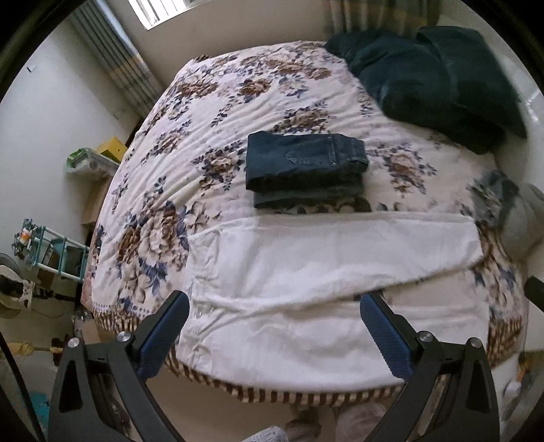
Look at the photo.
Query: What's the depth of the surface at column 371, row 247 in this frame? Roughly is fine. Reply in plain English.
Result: Close to 45 cm.
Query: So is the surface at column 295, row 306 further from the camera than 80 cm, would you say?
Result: no
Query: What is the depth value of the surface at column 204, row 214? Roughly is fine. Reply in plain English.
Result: It's roughly 56 cm from the lens.
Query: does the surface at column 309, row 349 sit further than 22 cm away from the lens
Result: yes
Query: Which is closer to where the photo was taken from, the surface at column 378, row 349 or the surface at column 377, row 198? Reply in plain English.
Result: Pretty sure it's the surface at column 378, row 349.
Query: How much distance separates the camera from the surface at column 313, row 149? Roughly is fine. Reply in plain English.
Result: About 48 cm from the camera.
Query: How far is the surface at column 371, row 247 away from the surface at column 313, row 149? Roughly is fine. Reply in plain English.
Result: ~27 cm
